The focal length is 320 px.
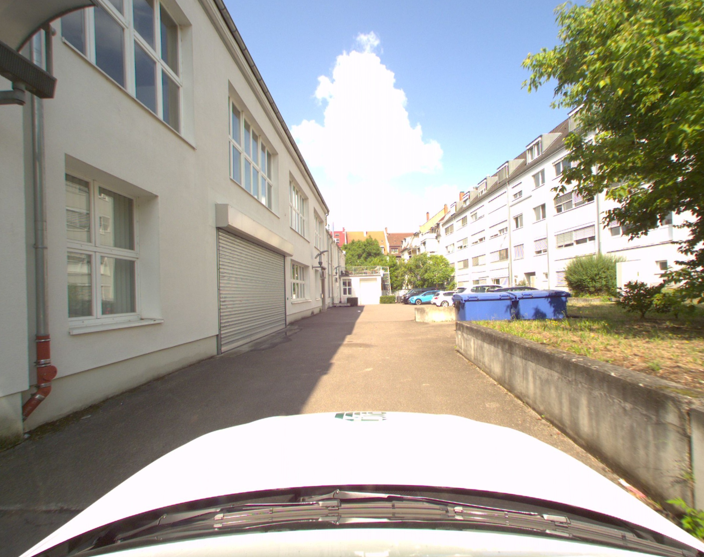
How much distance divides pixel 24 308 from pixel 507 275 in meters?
37.3

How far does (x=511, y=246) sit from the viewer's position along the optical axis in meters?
33.6

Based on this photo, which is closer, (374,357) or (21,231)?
(21,231)

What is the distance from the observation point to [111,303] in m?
4.84

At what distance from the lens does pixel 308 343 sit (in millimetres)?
9646

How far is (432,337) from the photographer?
985 centimetres

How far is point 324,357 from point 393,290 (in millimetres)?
47548

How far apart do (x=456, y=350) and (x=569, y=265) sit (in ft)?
53.3

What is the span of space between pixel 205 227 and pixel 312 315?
13379 millimetres

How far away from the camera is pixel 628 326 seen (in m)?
5.46

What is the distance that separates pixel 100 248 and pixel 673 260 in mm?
10259

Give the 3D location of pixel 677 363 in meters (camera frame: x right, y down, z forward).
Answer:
(3.05, 0.79, 2.88)

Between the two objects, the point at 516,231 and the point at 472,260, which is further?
the point at 472,260

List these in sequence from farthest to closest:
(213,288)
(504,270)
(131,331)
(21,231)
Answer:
(504,270)
(213,288)
(131,331)
(21,231)

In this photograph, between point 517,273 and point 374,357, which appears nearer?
point 374,357

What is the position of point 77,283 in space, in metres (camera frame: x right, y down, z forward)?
(-3.54, 0.07, 4.15)

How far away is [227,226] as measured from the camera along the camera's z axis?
8.86m

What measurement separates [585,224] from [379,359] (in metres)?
5.11

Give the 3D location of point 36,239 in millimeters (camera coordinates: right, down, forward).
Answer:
(-3616, -437, 3703)

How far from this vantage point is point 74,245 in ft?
13.6

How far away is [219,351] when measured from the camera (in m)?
8.21

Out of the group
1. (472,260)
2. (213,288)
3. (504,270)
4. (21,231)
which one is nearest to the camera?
(21,231)

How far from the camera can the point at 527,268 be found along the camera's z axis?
3077 cm
